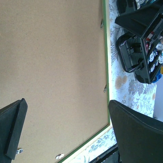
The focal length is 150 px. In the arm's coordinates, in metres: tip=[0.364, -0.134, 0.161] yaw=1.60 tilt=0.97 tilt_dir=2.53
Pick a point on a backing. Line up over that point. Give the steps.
Backing: pixel (43, 61)
Spot straight below the gripper: (14, 84)
Error right in the image ≈ 0.058 m
Error up in the image ≈ 0.039 m
Image right, in the arm's axes = (cos(yaw), sin(yaw)) = (cos(1.60), sin(1.60)) = (-0.029, 1.000)
Image up, in the arm's axes = (-sin(yaw), cos(yaw)) = (-1.000, -0.029)
Move = error right × image right + error up × image up = 0.058 × (-0.029, 1.000) + 0.039 × (-1.000, -0.029) = (-0.041, 0.057) m
Goal = tip + move = (0.364, -0.134) + (-0.041, 0.057) = (0.323, -0.077) m
Length of the move = √((-0.041)² + 0.057²) = 0.070 m
Lined up to begin with (within 0.02 m)? 0.070 ≥ 0.02, so no
